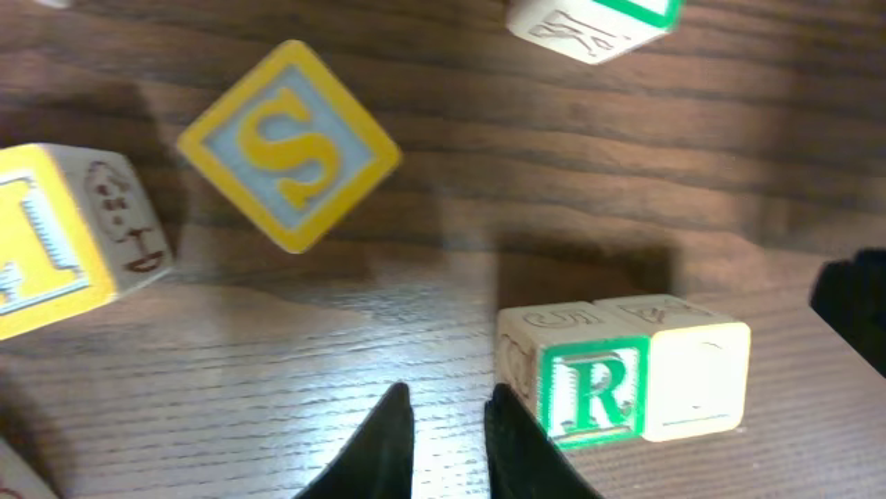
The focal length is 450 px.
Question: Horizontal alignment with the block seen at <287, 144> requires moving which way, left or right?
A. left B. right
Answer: A

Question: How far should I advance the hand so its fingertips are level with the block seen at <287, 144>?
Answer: 0.5 in

